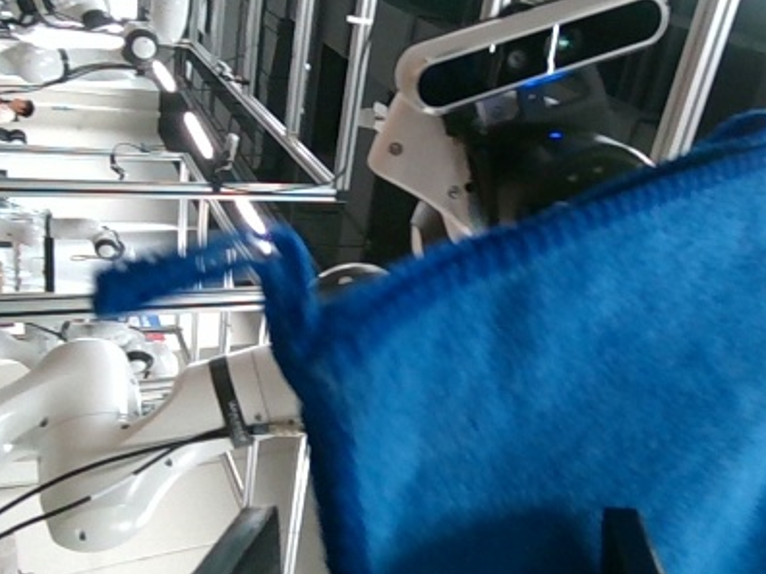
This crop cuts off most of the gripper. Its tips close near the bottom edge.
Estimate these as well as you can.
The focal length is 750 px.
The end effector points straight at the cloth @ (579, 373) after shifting 3 cm right and 5 cm up.
